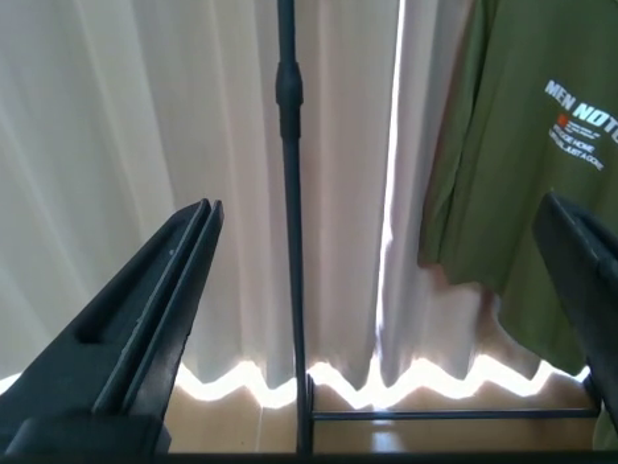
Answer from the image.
what depth is the spot at x=333, y=254 at
Depth: 36.9 in.
Next: the spot at x=32, y=259 or the spot at x=13, y=152, which is closer to the camera?
The spot at x=13, y=152 is nearer.
13 in — is the spot at x=215, y=12 closer than that to the camera?
nope
between the spot at x=349, y=406 and the spot at x=152, y=90 which is further from camera
The spot at x=349, y=406 is the more distant one.
Please report the distance between the lens and the spot at x=410, y=336.
Depth: 40.6 in.
how far away is the spot at x=215, y=12 from the spot at x=410, y=336
Somewhere around 31.3 in.
Kindly provide the distance between the spot at x=152, y=90 and the spot at x=333, y=254.
I get 18.5 in.
